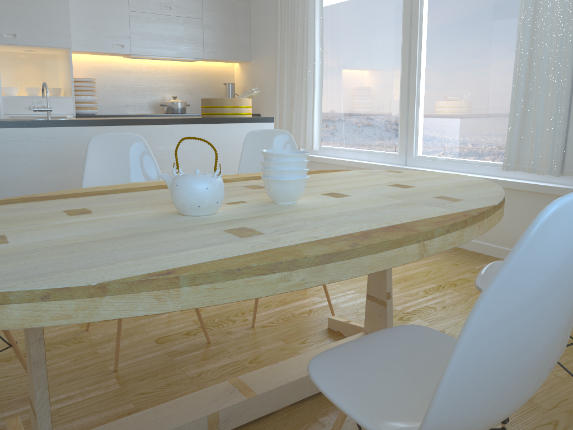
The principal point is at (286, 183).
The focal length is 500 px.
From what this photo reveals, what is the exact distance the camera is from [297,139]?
4948 mm

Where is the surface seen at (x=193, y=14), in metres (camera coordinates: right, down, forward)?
(-0.99, -1.80, 5.29)

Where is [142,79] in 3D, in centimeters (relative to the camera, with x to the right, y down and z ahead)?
(-158, -115, 544)

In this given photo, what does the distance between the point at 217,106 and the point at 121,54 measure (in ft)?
6.59

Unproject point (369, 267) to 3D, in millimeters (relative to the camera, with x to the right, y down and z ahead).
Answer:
(178, 181, 1070)

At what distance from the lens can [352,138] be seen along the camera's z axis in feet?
15.1

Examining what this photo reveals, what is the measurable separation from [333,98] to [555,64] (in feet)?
7.29

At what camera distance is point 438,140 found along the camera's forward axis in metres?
3.83

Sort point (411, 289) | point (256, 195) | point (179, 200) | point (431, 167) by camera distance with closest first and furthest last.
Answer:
point (179, 200), point (256, 195), point (411, 289), point (431, 167)

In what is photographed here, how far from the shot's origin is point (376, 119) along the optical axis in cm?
435

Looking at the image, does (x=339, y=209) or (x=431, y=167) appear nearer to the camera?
(x=339, y=209)

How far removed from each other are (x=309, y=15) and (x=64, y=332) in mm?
3541

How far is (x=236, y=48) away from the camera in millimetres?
5638

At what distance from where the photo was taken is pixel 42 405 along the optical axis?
1.23 metres

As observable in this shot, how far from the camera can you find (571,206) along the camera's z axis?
684mm

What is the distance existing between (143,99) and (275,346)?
402 centimetres

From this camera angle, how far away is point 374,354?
1128 mm

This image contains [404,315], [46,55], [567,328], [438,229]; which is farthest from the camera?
[46,55]

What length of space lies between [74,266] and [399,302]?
6.63 feet

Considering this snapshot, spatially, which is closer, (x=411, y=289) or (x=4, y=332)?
(x=4, y=332)

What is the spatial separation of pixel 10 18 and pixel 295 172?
3.81 m

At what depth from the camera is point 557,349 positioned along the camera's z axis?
2.85ft

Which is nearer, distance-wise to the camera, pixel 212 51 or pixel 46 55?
pixel 46 55
